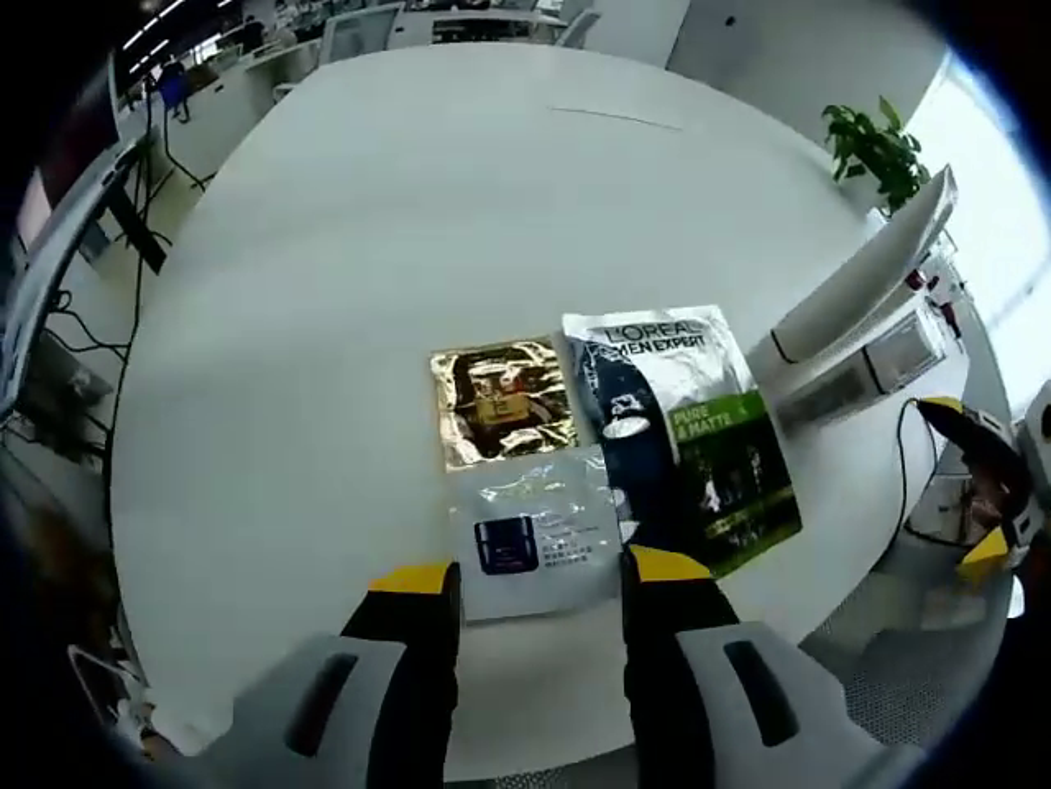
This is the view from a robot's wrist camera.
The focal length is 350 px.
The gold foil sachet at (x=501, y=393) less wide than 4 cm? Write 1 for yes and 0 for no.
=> 0
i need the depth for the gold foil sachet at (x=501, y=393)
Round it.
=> 17 cm
